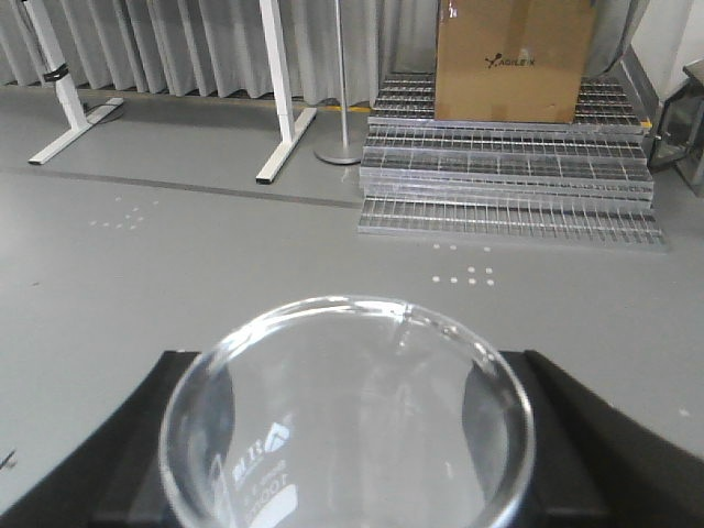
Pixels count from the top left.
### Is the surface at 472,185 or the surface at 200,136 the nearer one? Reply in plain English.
The surface at 472,185 is closer.

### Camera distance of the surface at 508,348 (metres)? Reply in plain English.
1.4 metres or so.

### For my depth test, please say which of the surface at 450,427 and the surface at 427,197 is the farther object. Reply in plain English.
The surface at 427,197.

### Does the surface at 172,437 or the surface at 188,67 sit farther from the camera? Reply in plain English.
The surface at 188,67 is more distant.

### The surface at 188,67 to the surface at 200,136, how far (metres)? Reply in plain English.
roughly 0.5 metres

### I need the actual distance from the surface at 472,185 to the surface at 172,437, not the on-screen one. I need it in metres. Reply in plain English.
That's roughly 1.8 metres.

